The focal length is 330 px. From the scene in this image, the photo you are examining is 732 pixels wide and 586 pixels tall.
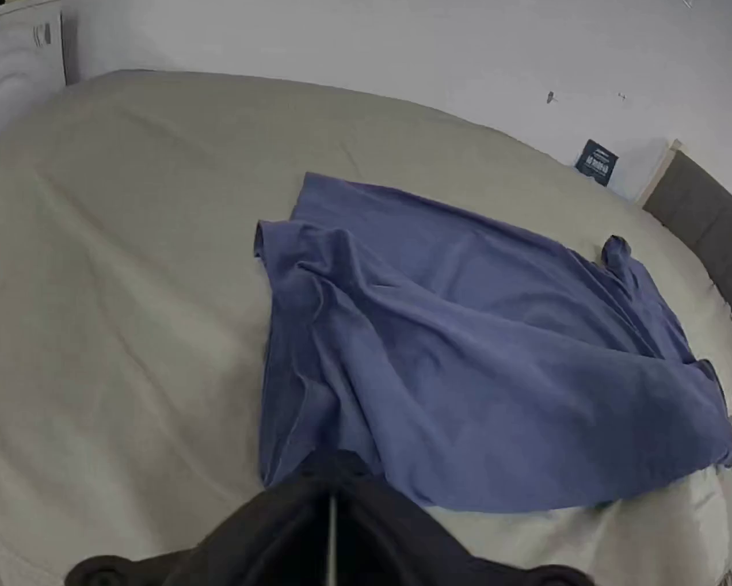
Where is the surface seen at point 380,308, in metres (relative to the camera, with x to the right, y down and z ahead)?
(0.010, 0.010, 0.220)

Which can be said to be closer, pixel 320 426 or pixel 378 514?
pixel 378 514

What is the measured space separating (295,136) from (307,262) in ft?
0.940

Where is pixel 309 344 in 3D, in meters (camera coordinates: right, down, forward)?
(-0.034, 0.031, 0.194)

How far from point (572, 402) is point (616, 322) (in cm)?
19.1

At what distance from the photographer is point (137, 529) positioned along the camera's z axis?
104 millimetres

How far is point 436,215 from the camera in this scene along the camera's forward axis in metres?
0.343

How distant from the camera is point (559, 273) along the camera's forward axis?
340 mm

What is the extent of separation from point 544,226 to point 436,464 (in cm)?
41.2

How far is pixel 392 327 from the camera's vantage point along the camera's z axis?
21.8 centimetres

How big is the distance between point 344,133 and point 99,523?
540mm

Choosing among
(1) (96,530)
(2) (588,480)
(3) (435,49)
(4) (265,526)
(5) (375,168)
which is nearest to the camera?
(4) (265,526)

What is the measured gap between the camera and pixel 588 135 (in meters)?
0.917

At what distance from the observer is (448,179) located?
0.447 meters

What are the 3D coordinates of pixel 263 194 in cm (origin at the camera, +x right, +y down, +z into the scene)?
(-10.0, -9.9, 30.5)

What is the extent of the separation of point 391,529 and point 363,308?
163 millimetres

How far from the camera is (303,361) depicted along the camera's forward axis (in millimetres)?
187

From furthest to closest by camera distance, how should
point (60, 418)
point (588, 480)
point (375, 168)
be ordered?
point (375, 168)
point (588, 480)
point (60, 418)

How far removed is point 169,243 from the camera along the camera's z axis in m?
0.232

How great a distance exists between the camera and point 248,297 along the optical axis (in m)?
0.216

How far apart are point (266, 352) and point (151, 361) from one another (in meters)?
0.073

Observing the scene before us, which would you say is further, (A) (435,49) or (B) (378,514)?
(A) (435,49)

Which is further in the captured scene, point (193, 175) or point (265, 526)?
point (193, 175)
